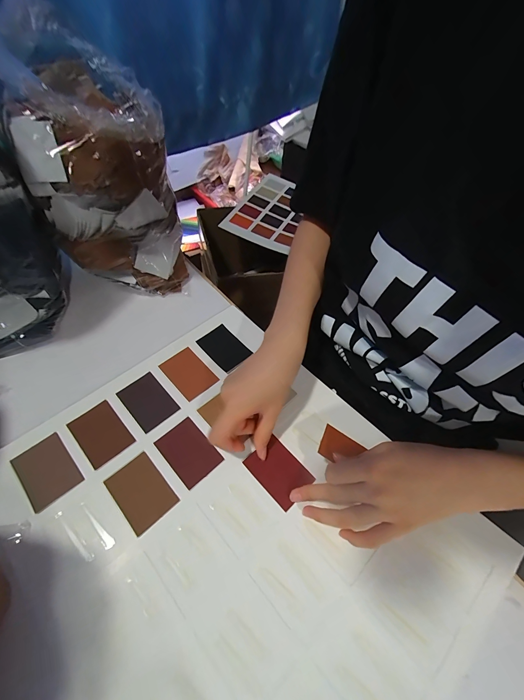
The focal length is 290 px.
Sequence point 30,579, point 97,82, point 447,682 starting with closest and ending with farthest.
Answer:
point 447,682
point 30,579
point 97,82

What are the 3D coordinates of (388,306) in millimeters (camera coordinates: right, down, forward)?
(113, -37, 261)

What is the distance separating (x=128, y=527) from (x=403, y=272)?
0.338 m

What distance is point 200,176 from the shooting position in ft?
5.383

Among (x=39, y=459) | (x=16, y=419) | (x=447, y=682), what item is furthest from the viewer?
(x=16, y=419)

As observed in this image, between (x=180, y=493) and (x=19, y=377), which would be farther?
(x=19, y=377)

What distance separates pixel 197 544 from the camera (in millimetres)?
255

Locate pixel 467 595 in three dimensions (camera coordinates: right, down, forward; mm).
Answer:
(183, 220, 241)

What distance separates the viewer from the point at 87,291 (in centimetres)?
42.8

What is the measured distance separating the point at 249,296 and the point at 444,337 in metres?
0.641

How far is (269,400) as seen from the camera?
285 millimetres

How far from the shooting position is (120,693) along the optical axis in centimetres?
20.1

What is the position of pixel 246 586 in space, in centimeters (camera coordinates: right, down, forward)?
(-1.4, 21.2, 23.9)

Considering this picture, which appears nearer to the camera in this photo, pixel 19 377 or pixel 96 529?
pixel 96 529

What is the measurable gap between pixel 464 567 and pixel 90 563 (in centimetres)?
34.5

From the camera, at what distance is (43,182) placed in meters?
0.312

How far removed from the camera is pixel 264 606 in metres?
0.233

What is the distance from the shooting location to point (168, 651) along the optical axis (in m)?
0.215

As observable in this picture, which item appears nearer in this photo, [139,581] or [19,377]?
[139,581]

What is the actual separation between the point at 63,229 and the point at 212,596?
1.431 ft

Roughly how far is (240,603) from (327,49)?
7.313ft

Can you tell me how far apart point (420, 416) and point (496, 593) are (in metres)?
0.166

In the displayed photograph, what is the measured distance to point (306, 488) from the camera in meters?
0.281
